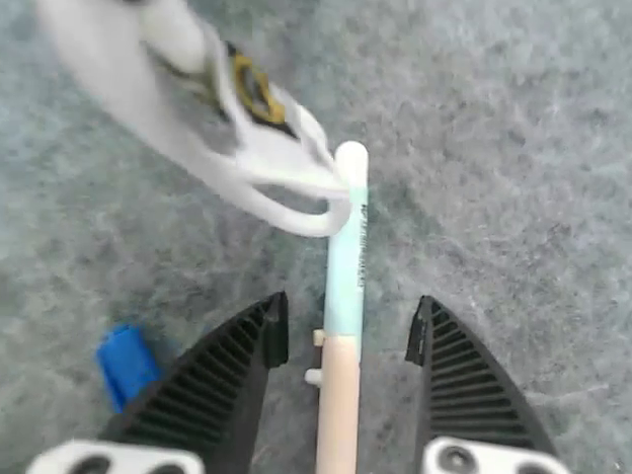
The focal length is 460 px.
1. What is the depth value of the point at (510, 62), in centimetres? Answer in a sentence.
In this image, the depth of the point at (510, 62) is roughly 17.6 centimetres.
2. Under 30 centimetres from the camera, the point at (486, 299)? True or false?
True
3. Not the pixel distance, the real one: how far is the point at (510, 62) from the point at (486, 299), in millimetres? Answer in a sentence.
The actual distance between the point at (510, 62) and the point at (486, 299) is close to 92 millimetres.
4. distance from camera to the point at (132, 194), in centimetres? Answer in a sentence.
The point at (132, 194) lies at roughly 15.8 centimetres from the camera.
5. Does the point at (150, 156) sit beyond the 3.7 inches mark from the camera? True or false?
True
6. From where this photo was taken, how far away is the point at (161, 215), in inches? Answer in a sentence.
The estimated depth of the point at (161, 215) from the camera is 6.2 inches.
